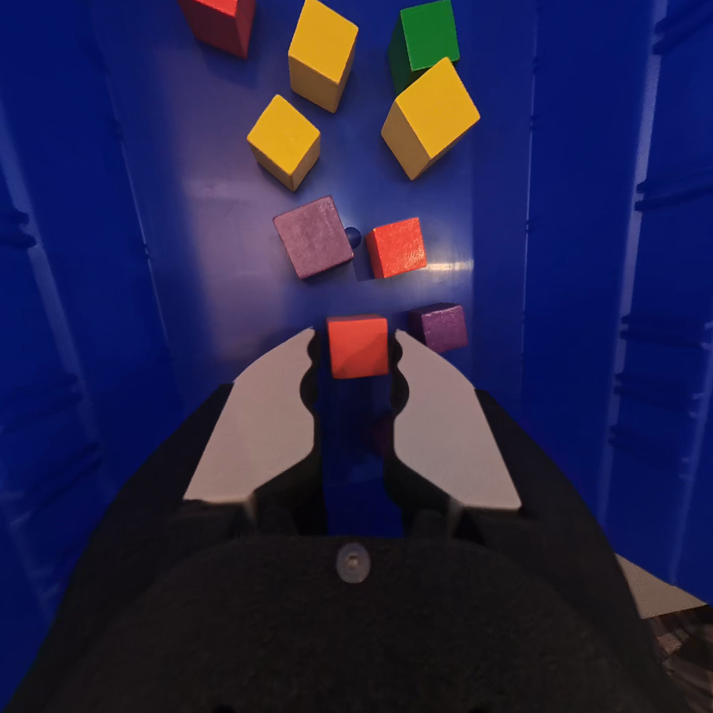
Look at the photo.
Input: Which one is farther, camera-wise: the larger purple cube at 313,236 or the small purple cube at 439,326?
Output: small purple cube
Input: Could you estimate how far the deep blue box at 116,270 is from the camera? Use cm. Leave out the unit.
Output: 11.4
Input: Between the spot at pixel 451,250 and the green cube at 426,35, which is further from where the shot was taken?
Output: spot at pixel 451,250
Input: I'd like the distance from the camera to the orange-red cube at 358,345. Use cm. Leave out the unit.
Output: 12.7
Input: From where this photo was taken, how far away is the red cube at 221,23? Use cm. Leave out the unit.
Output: 10.7
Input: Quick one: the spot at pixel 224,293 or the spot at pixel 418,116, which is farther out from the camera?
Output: spot at pixel 224,293
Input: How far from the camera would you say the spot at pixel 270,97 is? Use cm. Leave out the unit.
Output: 12.7
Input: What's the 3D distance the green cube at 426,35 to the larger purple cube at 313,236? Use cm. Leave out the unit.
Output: 8.5
